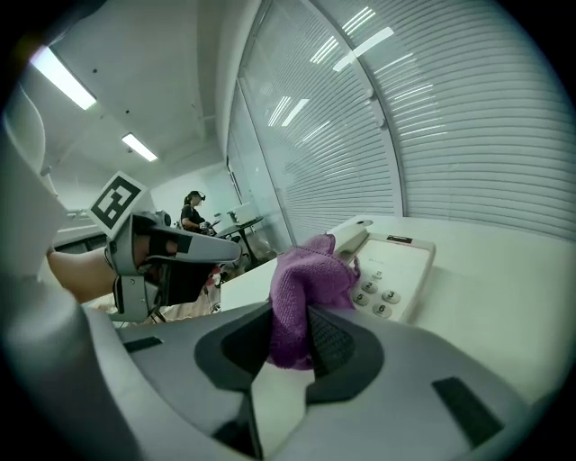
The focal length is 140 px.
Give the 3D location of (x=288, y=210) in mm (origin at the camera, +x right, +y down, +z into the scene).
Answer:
(-13, -211, 1272)

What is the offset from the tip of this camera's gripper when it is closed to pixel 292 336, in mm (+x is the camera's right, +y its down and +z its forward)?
(9, 18, -27)

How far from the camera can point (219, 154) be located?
3.674 m

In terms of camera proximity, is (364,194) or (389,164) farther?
(364,194)

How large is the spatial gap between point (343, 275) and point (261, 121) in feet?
4.557

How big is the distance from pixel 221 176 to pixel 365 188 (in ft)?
14.533

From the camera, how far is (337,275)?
98mm

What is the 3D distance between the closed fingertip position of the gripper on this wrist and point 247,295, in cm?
21.6

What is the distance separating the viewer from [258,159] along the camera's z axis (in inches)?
54.13

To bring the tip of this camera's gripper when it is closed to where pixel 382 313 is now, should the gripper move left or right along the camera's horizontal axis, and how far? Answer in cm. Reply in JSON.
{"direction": "right", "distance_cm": 10.3}

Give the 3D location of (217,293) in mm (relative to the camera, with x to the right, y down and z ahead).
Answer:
(-1073, 896, 1782)

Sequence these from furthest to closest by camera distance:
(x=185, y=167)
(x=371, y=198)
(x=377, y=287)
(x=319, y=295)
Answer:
(x=185, y=167) > (x=371, y=198) > (x=377, y=287) > (x=319, y=295)

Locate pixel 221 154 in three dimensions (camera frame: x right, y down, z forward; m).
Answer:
(-2.154, -2.479, 3.707)

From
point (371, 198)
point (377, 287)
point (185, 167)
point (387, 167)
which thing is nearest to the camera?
point (377, 287)

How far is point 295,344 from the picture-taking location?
7.9 cm

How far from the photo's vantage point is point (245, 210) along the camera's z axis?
6.158ft

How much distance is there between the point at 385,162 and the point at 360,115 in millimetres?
200

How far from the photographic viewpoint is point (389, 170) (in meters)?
0.378

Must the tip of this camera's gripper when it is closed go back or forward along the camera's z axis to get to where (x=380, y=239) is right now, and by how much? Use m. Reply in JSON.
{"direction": "forward", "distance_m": 0.092}

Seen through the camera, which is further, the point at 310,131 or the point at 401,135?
the point at 310,131

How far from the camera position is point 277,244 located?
2.137m

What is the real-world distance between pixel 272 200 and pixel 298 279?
4.900 ft

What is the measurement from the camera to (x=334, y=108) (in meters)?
0.444

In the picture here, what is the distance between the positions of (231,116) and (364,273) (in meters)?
2.593

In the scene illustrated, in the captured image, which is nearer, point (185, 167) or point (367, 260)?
point (367, 260)

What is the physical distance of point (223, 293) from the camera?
1.020ft

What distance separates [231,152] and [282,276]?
10.807 feet
